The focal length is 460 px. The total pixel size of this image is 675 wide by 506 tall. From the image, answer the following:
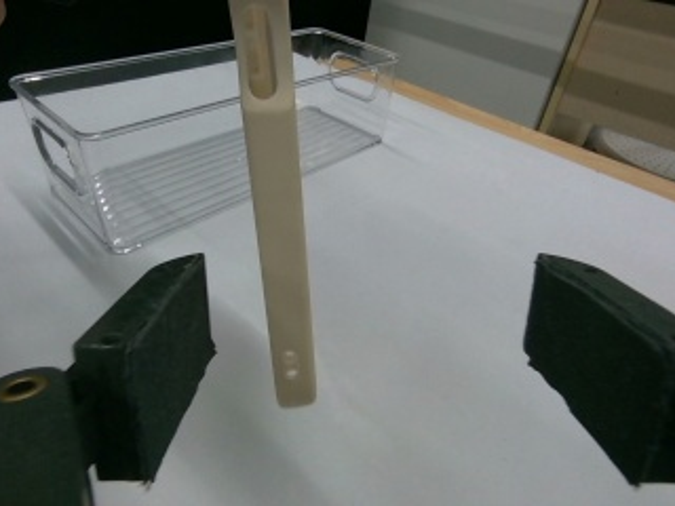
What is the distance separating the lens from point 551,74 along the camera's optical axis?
1343 mm

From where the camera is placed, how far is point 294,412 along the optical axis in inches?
7.63

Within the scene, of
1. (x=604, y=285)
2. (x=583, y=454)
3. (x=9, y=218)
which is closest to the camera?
(x=604, y=285)

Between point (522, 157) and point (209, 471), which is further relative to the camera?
point (522, 157)

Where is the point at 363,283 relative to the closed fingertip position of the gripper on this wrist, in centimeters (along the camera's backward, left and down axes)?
(-14.8, -0.8, 1.1)

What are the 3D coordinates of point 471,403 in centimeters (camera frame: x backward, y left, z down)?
(-20.6, -6.0, 6.8)

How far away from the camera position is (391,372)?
215 millimetres

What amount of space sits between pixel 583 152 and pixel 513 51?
1.07 metres

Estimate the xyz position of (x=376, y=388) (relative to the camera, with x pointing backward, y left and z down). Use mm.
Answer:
(-208, -18, 61)

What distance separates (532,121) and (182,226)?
140.8cm

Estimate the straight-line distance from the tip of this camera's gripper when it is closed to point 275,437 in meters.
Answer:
0.10

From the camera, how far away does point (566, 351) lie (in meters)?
0.09

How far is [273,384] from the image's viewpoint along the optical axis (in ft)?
0.67

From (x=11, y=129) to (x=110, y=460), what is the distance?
406 mm

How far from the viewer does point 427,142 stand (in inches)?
16.35

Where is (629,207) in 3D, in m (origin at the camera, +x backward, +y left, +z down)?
(-0.358, -0.226, -0.035)

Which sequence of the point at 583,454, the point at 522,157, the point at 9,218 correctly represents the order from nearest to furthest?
the point at 583,454, the point at 9,218, the point at 522,157

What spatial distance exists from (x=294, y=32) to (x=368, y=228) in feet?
0.67

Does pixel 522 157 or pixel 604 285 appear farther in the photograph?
pixel 522 157

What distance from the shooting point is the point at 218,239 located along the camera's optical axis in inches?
11.01

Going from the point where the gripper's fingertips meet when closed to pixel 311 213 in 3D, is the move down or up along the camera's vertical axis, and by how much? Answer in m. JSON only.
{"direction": "up", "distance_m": 0.033}

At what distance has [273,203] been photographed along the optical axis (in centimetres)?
9.6

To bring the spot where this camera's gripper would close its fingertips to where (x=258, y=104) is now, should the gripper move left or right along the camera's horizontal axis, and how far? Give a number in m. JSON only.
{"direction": "left", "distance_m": 0.022}

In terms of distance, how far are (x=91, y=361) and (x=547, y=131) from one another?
5.255ft

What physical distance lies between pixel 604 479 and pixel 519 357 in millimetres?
62

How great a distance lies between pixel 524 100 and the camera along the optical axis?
142.7 cm
